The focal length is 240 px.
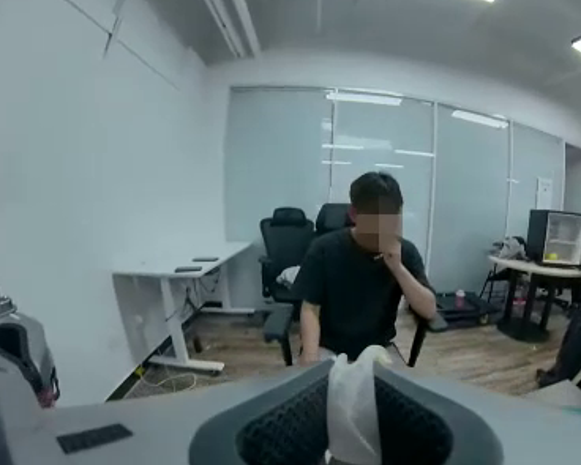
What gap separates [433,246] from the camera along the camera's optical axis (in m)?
2.29

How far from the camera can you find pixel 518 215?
2094 millimetres

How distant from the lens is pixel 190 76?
2.10 meters

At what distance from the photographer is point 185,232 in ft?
7.32

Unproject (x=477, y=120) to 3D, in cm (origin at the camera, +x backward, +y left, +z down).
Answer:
(-208.6, -207.9, -137.9)

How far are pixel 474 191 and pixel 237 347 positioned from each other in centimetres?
292.1

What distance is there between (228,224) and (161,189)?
81.5cm

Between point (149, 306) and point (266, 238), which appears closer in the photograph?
point (149, 306)

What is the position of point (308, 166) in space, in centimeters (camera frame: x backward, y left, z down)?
(-241.1, -16.9, -67.6)

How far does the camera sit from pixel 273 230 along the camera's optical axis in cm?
232.9

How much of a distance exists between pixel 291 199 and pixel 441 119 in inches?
74.11

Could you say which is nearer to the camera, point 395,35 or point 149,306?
point 149,306

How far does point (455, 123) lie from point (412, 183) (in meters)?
0.91

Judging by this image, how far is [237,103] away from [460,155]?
249.3 centimetres

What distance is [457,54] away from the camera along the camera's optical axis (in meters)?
2.02

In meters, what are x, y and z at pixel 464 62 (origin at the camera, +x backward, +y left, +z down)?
(-2.017, -1.920, -2.124)

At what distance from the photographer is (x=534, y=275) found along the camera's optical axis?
1362mm

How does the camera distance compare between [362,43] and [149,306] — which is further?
[362,43]

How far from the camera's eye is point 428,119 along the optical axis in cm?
218.0

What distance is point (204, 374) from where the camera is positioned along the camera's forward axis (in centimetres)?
157.3

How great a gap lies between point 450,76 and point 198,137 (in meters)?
2.85
